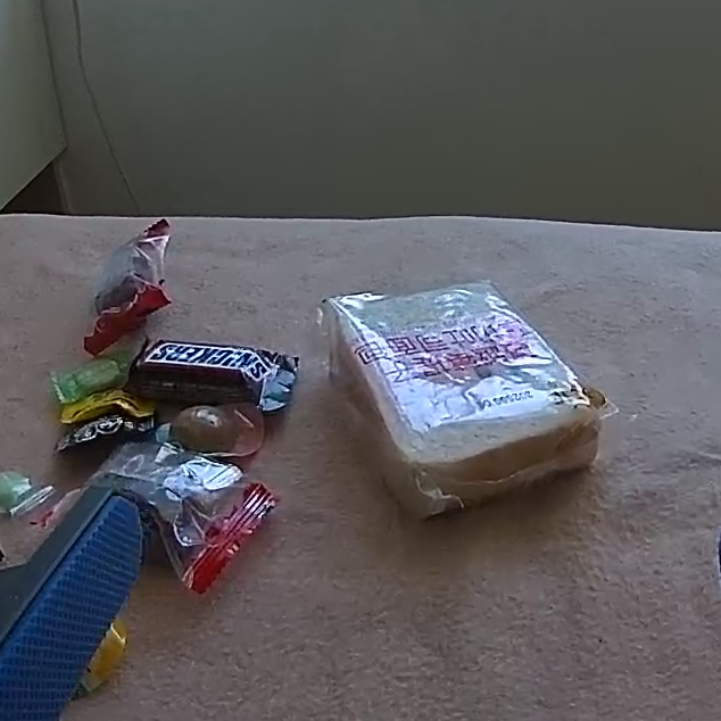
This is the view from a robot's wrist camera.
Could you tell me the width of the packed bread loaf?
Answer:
About 8 centimeters.
